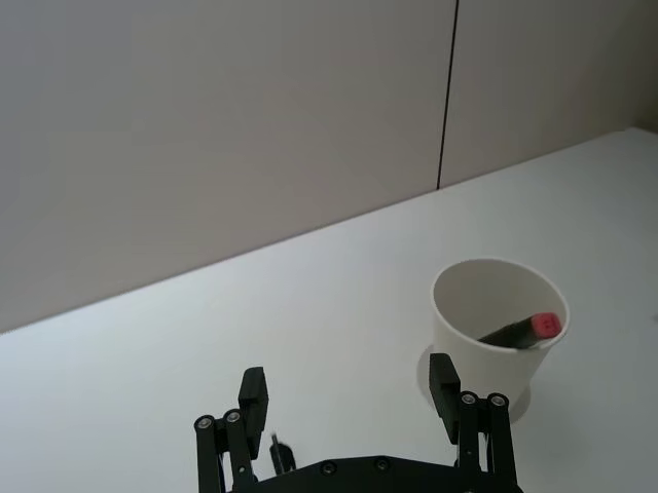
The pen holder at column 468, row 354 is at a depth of 25.3 cm.
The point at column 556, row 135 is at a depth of 66.7 cm.
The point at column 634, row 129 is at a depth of 75.2 cm.
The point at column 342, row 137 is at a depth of 49.5 cm.
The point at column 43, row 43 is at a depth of 32.7 cm.
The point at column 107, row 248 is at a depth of 44.1 cm.
